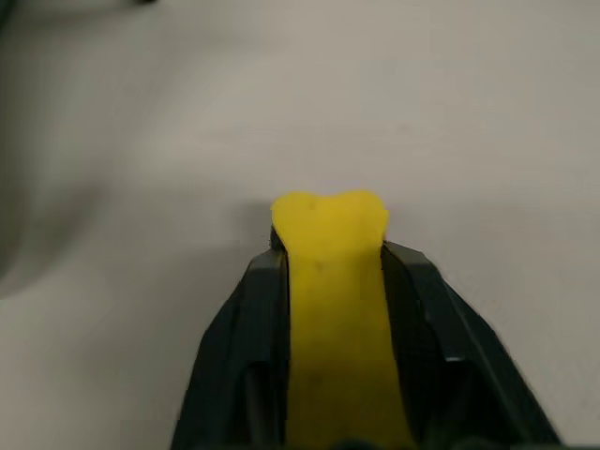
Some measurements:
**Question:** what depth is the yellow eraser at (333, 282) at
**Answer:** 9.0 cm

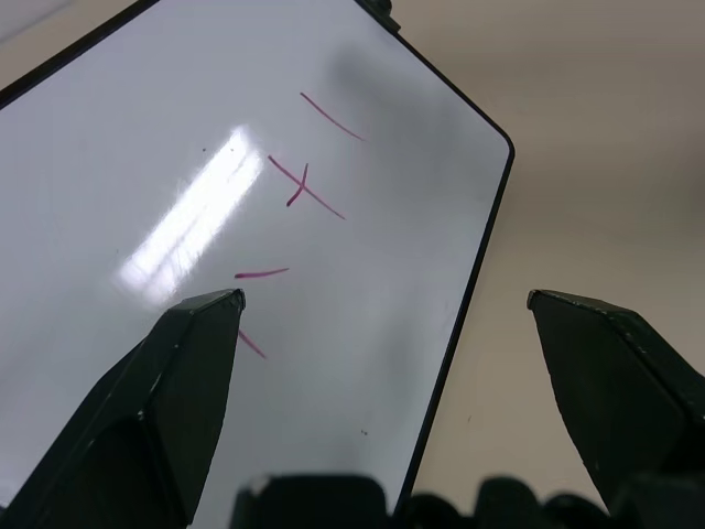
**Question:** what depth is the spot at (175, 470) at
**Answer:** 6.4 cm

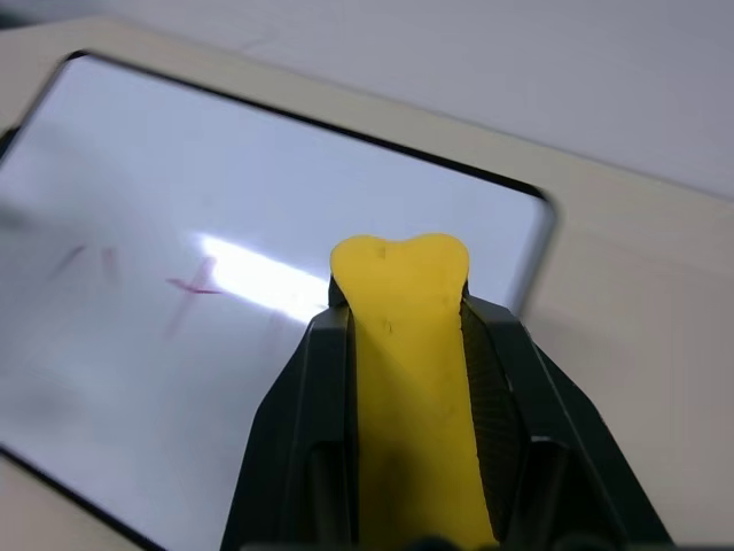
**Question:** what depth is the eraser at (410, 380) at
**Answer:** 9.0 cm

